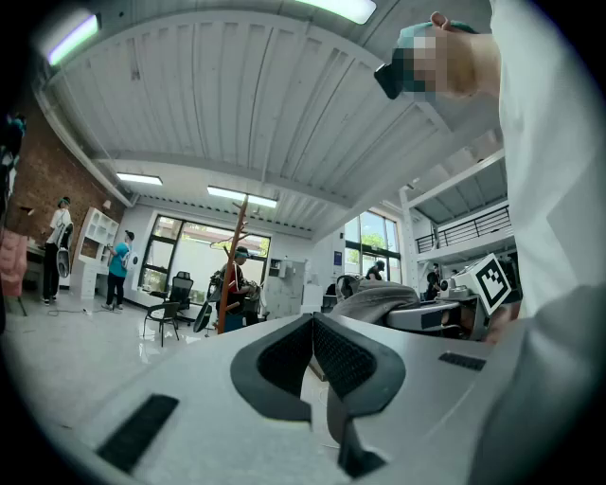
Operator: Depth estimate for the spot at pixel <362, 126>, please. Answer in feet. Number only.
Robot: 4.3
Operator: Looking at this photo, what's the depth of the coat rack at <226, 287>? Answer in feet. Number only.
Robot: 2.3
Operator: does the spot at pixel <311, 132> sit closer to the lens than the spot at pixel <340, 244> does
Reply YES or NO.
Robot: YES
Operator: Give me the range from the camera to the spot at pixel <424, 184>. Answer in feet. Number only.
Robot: 14.2
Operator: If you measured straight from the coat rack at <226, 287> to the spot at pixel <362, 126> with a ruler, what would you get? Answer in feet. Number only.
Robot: 6.6
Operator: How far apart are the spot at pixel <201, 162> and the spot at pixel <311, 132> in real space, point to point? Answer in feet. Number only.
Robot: 5.7
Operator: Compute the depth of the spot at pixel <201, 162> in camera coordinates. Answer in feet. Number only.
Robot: 5.9
